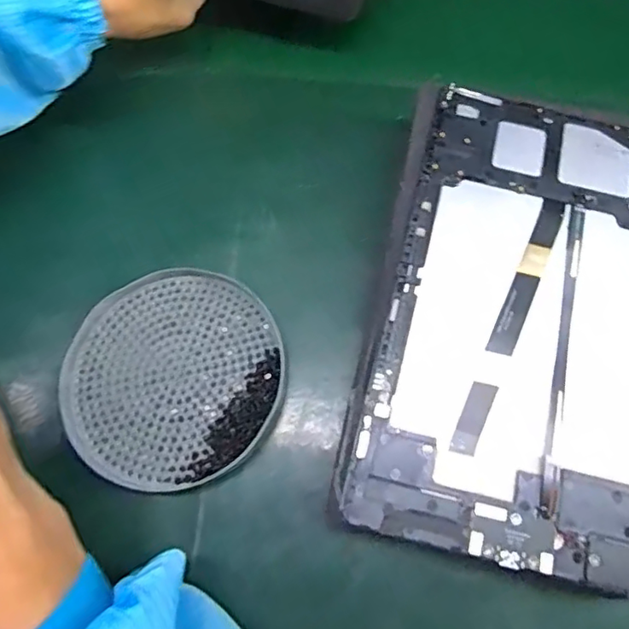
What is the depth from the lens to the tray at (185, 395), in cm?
31.3
